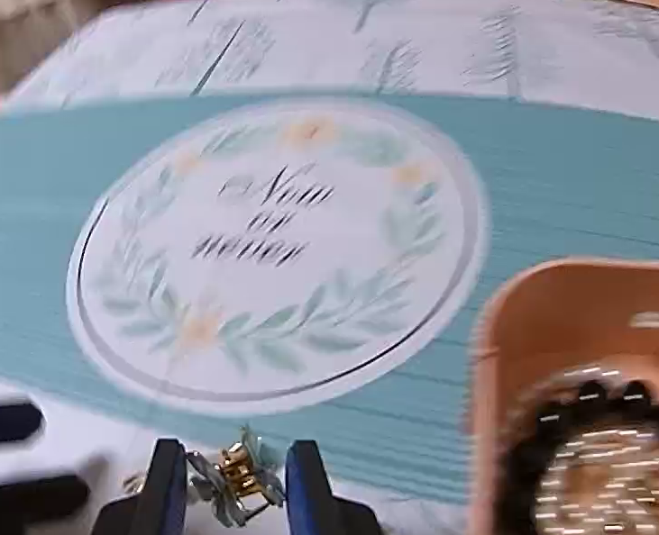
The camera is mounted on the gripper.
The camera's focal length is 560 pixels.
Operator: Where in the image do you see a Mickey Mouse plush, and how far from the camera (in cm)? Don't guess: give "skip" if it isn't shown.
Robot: skip
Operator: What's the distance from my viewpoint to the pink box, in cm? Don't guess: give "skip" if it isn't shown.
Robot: ~15.3 cm
